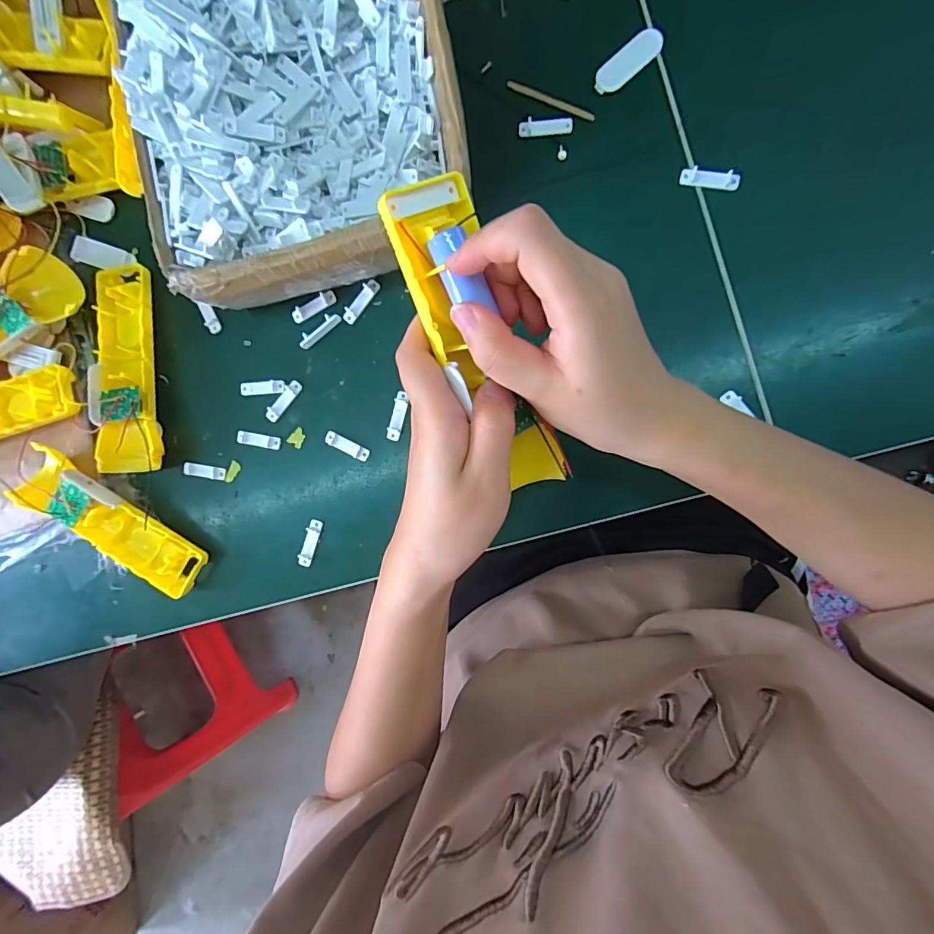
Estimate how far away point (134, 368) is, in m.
0.37
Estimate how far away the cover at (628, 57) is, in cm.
32.7
